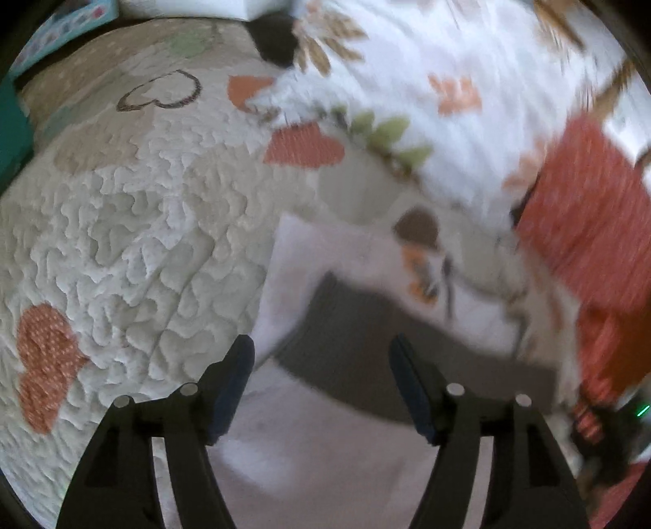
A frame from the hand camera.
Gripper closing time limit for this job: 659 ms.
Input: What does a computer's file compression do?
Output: It encodes data in a more compact form so that files take up less storage space.
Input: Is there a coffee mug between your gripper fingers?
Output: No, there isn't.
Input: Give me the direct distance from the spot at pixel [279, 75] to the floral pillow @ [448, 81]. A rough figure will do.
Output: 25 cm
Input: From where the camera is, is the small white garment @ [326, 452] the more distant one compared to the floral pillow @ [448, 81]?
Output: no
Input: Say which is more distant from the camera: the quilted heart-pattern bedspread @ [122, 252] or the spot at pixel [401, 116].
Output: the spot at pixel [401, 116]
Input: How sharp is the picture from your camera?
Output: The picture is somewhat soft, with noticeable blur in places, especially toward the right side.
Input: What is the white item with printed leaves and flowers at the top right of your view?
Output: It looks like a pillow or similar bedding with a leaf and flower print.
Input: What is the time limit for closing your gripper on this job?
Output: 659 ms.
